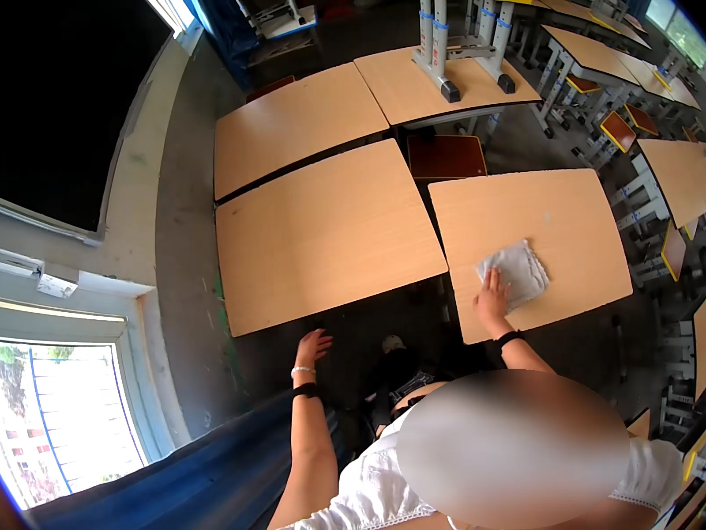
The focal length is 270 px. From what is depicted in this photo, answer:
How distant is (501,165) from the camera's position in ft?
4.934

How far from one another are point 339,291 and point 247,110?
0.847 meters

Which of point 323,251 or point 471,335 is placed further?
point 323,251

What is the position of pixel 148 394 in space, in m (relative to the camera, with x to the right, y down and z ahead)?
(-0.473, 0.280, 0.434)

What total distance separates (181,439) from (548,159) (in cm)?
225.6

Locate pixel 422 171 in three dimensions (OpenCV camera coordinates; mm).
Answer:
(277, -382, 1035)

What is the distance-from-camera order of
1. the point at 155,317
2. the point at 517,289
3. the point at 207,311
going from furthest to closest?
1. the point at 207,311
2. the point at 517,289
3. the point at 155,317

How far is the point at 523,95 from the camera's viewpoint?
71.9cm

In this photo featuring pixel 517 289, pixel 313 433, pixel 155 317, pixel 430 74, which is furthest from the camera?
pixel 430 74

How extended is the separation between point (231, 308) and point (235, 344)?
0.376 feet

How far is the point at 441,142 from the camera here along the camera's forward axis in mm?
1063

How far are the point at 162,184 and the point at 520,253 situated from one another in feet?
3.283

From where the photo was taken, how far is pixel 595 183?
0.601 metres

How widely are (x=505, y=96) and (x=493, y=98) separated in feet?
0.181

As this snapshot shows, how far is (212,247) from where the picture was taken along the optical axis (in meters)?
0.809

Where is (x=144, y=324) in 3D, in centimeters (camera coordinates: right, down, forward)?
(-50.7, 13.2, 50.3)

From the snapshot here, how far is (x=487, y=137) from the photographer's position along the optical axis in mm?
1204

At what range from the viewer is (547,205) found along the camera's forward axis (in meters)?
0.650

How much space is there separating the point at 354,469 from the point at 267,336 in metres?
1.064

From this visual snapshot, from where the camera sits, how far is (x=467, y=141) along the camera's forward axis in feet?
3.431

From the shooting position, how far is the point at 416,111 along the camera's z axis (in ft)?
2.603

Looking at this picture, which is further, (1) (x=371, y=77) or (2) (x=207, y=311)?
(1) (x=371, y=77)

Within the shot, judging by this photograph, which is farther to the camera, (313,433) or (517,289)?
(517,289)
